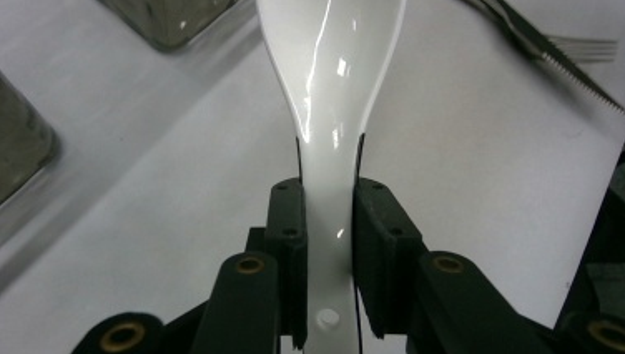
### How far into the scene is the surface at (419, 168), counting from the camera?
20.1 cm.

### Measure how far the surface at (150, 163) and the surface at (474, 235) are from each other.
17.0 cm.

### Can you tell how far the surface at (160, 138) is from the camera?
16.3 cm.

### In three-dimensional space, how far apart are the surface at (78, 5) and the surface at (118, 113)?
5.9 cm.

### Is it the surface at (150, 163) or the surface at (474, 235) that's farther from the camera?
The surface at (474, 235).

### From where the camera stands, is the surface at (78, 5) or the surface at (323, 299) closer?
The surface at (323, 299).

